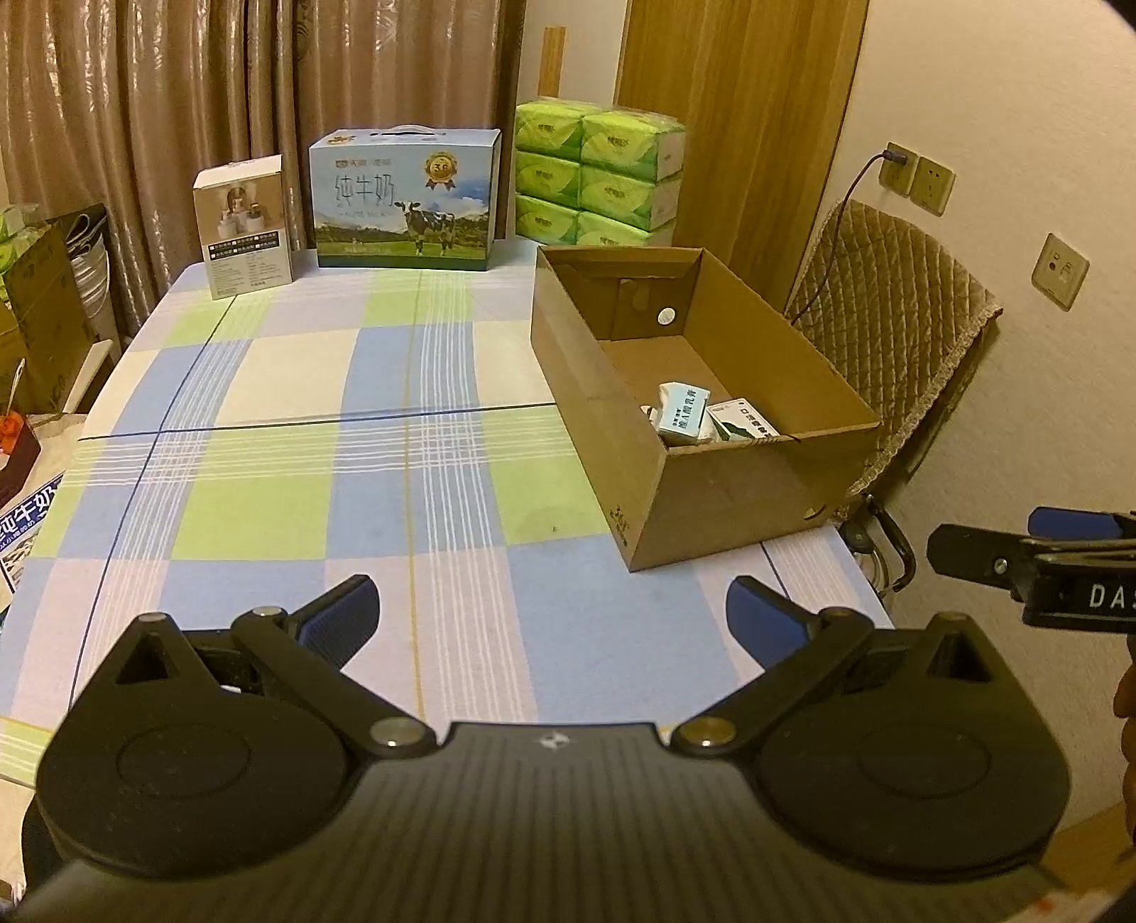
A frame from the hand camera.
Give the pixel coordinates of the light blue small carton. [683, 416]
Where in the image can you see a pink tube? not in view
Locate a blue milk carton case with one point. [404, 199]
